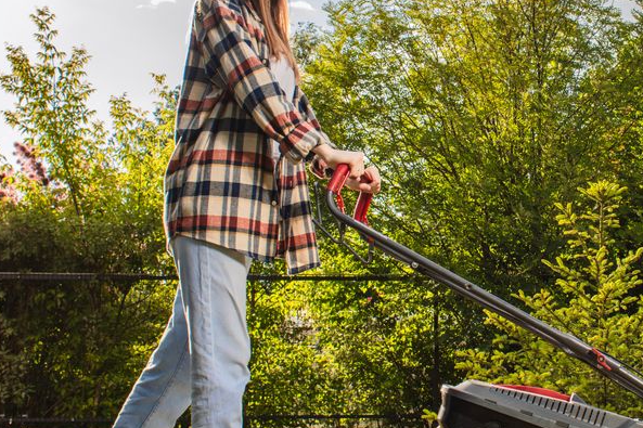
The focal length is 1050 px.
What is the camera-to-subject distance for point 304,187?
3.49 m

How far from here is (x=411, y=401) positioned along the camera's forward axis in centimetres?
893

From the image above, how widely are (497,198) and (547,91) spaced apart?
1.30 metres

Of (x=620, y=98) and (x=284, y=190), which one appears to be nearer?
(x=284, y=190)

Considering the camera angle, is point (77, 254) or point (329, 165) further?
point (77, 254)

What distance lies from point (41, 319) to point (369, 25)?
13.6 feet

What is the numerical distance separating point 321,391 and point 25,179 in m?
6.67

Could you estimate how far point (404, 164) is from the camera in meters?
10.1

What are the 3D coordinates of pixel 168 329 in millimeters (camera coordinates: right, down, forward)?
(-486, 371, 3459)

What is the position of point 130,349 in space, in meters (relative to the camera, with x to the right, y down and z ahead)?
(-1.57, 1.13, 9.02)

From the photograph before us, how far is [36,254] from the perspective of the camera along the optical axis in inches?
369

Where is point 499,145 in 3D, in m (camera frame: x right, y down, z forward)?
(1.65, -0.64, 9.62)

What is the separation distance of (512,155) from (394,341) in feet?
6.81

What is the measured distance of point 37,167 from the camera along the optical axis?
15.2 meters

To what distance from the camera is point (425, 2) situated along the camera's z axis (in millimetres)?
10433

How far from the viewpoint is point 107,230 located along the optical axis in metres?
9.20

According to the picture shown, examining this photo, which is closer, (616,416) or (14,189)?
(616,416)

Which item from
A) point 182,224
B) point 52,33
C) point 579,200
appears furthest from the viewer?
point 52,33

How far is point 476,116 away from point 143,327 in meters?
3.59

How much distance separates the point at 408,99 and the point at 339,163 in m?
7.10

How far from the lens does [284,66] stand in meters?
3.45

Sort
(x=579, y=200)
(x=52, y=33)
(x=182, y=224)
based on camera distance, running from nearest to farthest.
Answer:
(x=182, y=224) < (x=579, y=200) < (x=52, y=33)

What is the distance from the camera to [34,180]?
13.9 m
